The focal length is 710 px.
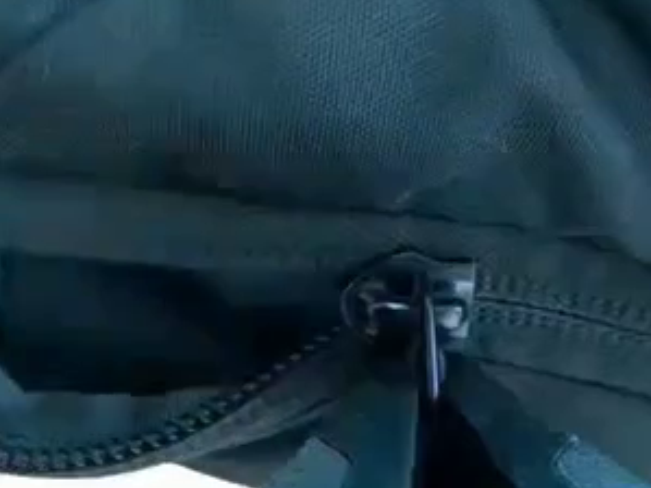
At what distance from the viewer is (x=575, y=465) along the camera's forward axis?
6.7cm

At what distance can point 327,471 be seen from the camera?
6.6 cm

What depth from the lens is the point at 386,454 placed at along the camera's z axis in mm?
70

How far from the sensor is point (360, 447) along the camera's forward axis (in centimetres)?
7.1

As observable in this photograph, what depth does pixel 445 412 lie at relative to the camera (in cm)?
8.6

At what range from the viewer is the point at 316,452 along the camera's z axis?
7.1 cm
